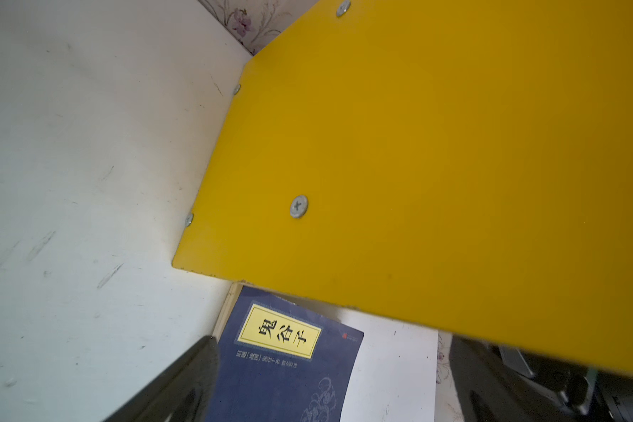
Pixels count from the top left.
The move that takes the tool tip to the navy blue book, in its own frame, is 1.9 inches to the left, 5.5 inches down and 3.8 inches forward.
